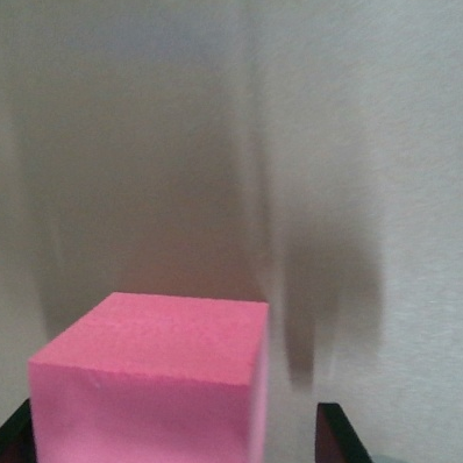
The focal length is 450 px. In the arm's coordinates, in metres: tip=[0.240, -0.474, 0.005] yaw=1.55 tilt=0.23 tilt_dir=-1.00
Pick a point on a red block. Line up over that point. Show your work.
Red block: pixel (148, 394)
Where the gripper would land: (184, 425)
Error right in the picture ~ 0.004 m
Error up in the picture ~ 0.039 m
Picture right, in the arm's axes = (cos(yaw), sin(yaw)) = (cos(1.55), sin(1.55)) = (0.021, 1.000)
Picture up, in the arm's axes = (-sin(yaw), cos(yaw)) = (-1.000, 0.021)
Move = error right * picture right + error up * picture up = 0.004 * (0.021, 1.000) + 0.039 * (-1.000, 0.021) = (-0.039, 0.005) m
Goal = tip + move = (0.240, -0.474) + (-0.039, 0.005) = (0.201, -0.469) m
Distance to move = sqrt((-0.039)**2 + 0.005**2) = 0.039 m
Already lined up (within 0.02 m)? 0.039 >= 0.02, so no
